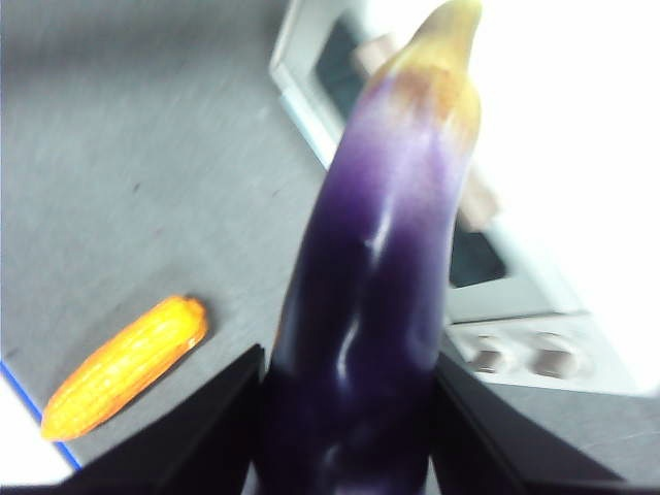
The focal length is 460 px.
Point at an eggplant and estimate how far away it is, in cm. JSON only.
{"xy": [381, 258], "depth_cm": 10.0}
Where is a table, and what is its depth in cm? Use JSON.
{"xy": [124, 186], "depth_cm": 40.0}
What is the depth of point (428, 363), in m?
0.103
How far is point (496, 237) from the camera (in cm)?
31.4
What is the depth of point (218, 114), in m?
0.439
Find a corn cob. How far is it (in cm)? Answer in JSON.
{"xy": [124, 366], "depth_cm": 33.5}
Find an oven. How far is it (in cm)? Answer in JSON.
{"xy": [495, 300], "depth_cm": 35.7}
